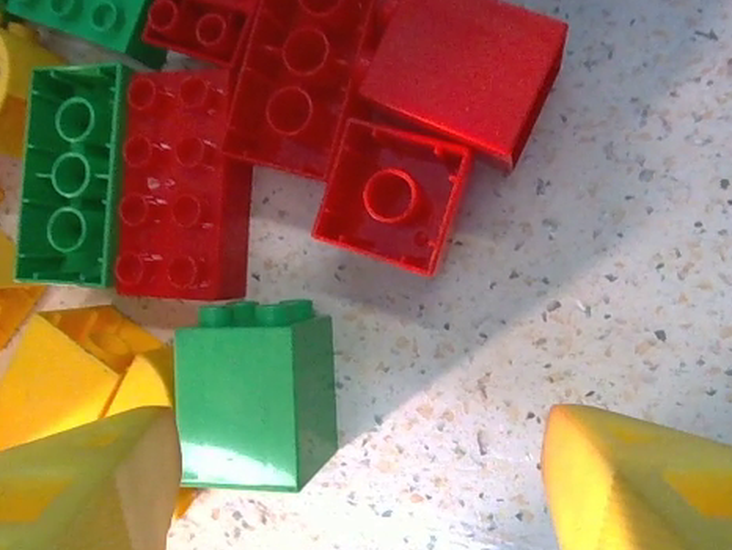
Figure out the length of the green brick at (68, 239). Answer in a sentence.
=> It comes to about 6.2 cm.
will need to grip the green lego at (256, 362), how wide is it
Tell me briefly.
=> Maybe 4.1 cm.
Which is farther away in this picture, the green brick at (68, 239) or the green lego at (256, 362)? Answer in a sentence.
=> The green brick is deeper.
